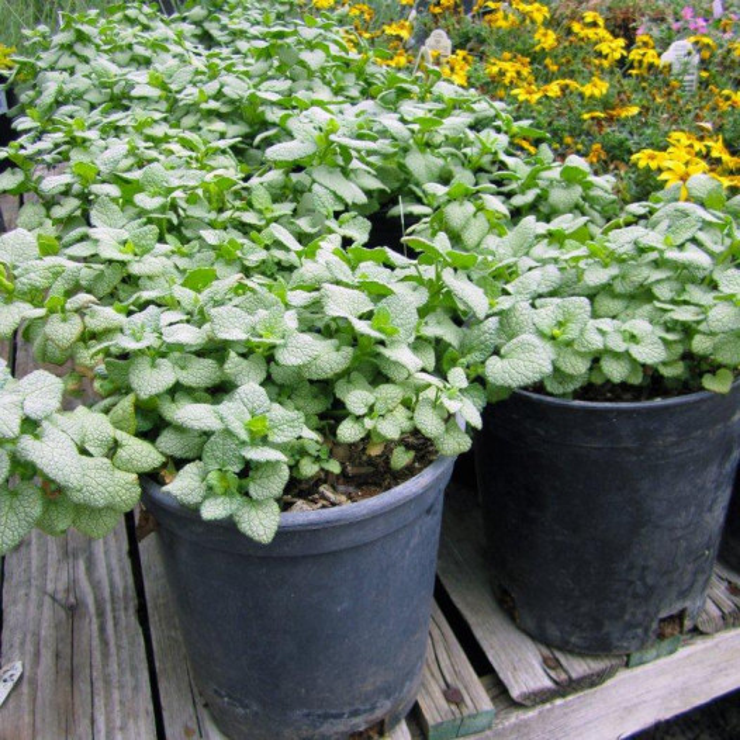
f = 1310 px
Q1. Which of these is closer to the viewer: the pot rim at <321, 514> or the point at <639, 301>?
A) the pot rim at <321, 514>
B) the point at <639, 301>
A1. A

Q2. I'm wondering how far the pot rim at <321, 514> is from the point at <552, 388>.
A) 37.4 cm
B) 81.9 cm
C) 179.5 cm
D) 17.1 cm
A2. D

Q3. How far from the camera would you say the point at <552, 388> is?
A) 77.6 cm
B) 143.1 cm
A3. A

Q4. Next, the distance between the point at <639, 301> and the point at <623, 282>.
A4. 1.7 cm

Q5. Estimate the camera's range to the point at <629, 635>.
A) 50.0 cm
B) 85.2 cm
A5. B

